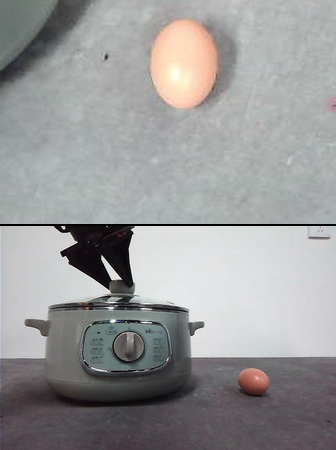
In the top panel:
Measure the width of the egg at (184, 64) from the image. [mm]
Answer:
43
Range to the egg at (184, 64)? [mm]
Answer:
379
